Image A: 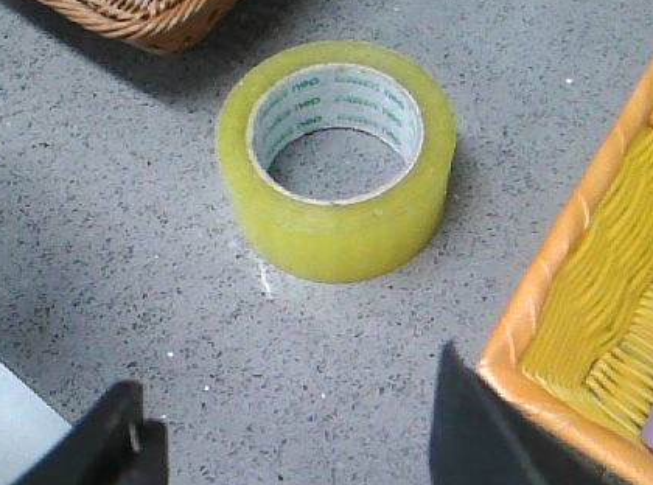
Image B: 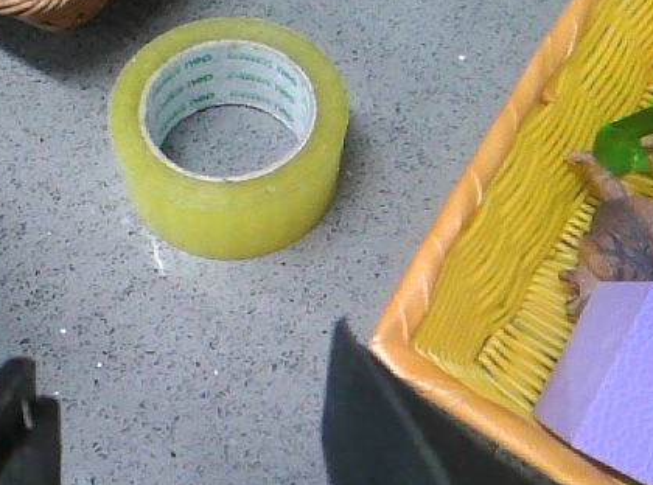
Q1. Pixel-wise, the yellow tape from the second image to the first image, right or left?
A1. right

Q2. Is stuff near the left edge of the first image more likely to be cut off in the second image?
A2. yes

